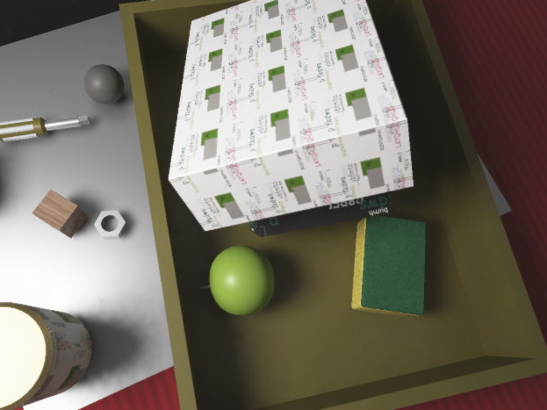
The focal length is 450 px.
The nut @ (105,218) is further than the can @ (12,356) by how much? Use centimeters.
13.6 cm
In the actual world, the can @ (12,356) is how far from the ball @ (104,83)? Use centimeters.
26.7 cm
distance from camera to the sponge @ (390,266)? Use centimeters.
42.2 cm
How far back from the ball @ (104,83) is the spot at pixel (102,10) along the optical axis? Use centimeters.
45.4 cm
